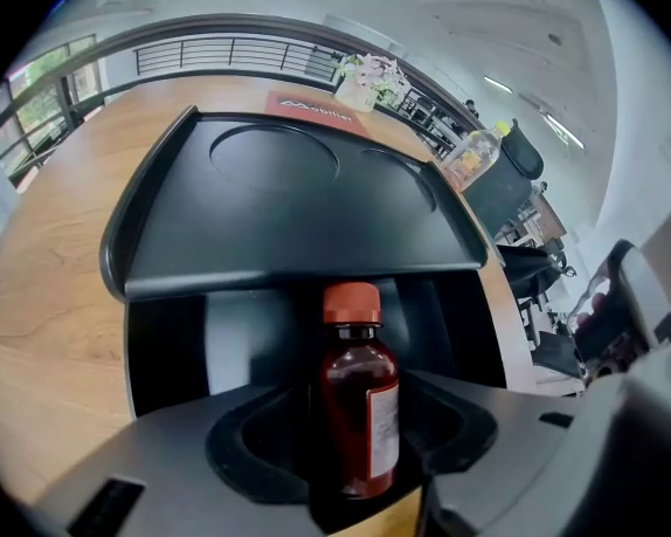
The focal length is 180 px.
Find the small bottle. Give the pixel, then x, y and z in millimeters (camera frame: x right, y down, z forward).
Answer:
[359, 403], at (9, 57, 62)

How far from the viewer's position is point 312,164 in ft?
0.360

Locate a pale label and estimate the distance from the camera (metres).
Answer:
(384, 432), 0.059 metres

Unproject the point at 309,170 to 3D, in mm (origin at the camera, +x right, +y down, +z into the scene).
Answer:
(-17, -63, 106)

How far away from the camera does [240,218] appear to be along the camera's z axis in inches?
2.95

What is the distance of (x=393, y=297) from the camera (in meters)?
0.157

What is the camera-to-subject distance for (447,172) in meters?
0.322

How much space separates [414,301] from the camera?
0.164m

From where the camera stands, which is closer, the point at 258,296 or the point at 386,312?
the point at 258,296

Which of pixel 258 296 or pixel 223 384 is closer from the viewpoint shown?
pixel 223 384

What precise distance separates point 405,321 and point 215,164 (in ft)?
0.601

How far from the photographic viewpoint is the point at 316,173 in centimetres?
10.6

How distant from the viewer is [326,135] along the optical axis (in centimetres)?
13.2

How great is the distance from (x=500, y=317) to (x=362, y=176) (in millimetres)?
339

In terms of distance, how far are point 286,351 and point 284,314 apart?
0.085ft

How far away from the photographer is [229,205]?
0.249ft

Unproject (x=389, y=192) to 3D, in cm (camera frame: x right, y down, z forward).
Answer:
(4.1, -5.9, 12.7)

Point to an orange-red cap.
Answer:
(352, 303)

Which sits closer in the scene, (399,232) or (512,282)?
(399,232)

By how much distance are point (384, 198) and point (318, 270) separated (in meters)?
0.079
